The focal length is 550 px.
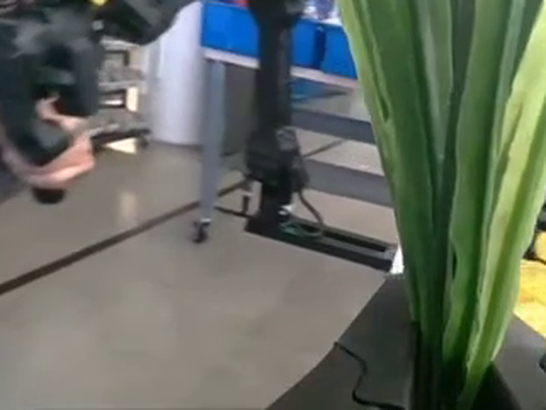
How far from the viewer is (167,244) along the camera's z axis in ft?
10.014

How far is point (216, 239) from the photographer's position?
10.494ft

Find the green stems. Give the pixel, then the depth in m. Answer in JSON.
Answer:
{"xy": [465, 101], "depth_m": 0.069}

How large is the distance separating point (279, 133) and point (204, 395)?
129.9cm

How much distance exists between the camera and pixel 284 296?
2.620m

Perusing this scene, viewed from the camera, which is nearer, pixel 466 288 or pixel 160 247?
pixel 466 288

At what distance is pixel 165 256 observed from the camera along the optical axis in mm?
2914

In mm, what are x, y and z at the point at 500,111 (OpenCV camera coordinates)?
(30, -12, 68)

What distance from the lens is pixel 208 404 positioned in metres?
1.870

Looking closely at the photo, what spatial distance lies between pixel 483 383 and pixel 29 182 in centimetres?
52.3

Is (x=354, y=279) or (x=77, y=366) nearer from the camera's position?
(x=77, y=366)

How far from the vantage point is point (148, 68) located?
4.490 m

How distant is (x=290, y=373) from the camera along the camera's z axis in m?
2.059

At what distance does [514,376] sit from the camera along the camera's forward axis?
0.067 meters

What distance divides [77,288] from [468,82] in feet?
8.578

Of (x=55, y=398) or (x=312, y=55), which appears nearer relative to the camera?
(x=55, y=398)

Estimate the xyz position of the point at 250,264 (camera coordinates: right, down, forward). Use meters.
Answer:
(-0.100, 0.308, 2.928)
